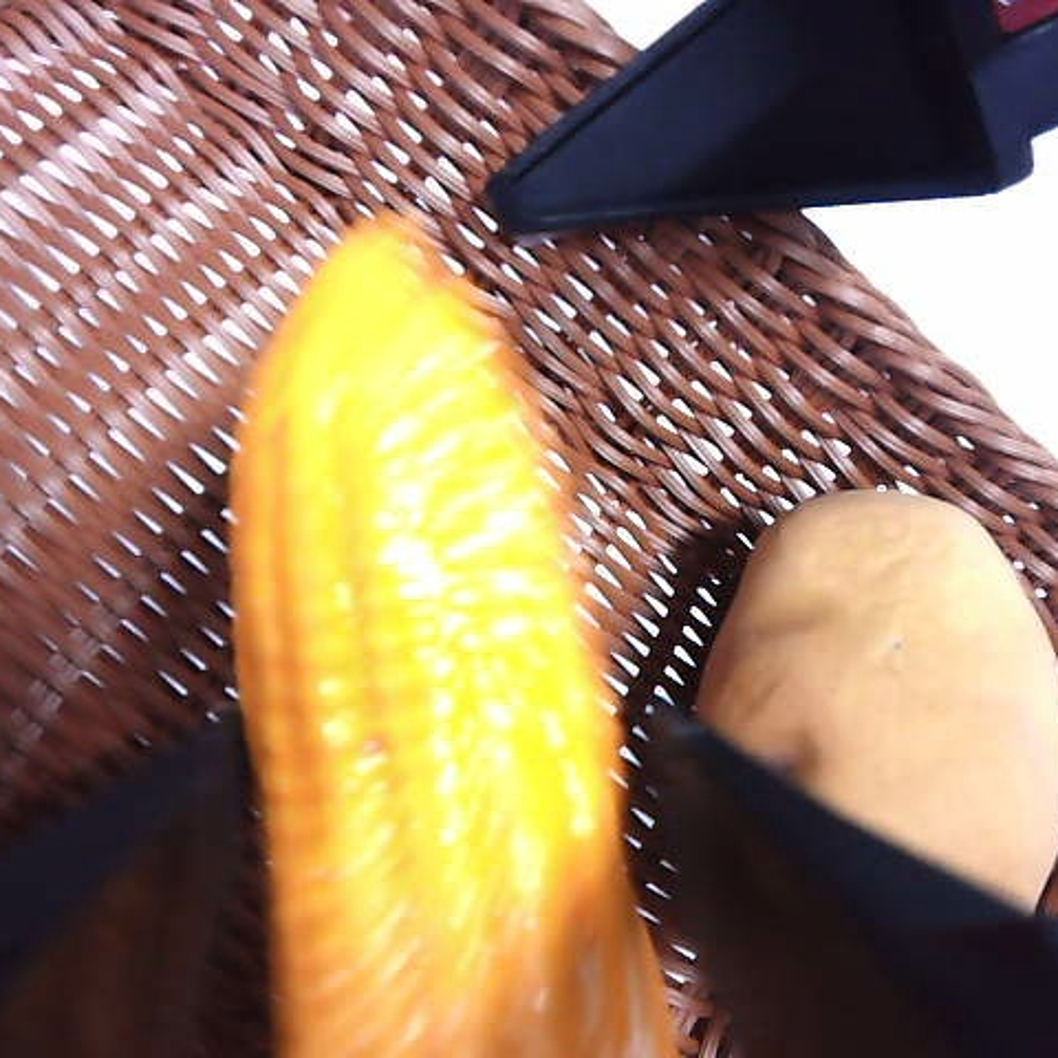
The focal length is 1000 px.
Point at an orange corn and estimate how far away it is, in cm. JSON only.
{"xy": [430, 721], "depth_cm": 11.0}
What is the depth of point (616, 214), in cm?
18.6
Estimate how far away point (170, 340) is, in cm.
19.0
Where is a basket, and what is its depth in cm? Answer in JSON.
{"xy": [29, 221], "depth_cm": 18.8}
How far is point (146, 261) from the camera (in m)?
0.191
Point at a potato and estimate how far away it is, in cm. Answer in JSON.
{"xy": [882, 662], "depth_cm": 16.6}
